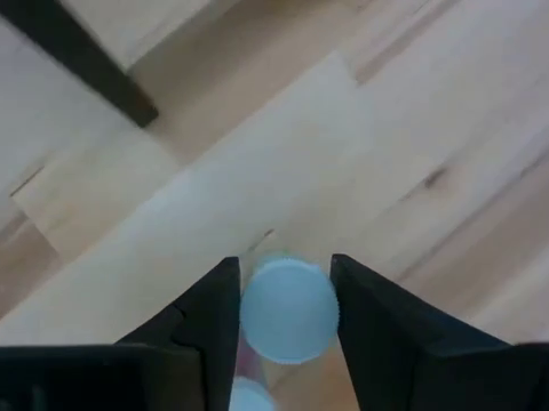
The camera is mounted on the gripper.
Report the depth value at the white-capped bottle at pixel (288, 311). Give it in centimeters. Tell me briefly.
=> 9.2 cm, roughly.
Depth of the surface at (442, 230) from the viewer (centimeters)? Tell me briefly.
=> Looks like 16.6 cm.
distance the white-capped bottle at pixel (288, 311) and the surface at (65, 320)
Give it in centimeters. Tell me briefly.
=> Somewhere around 11.1 cm.
What distance separates the surface at (442, 230) from the surface at (212, 257) (centimeters)? Tell me briefly.
=> That's roughly 10.1 cm.
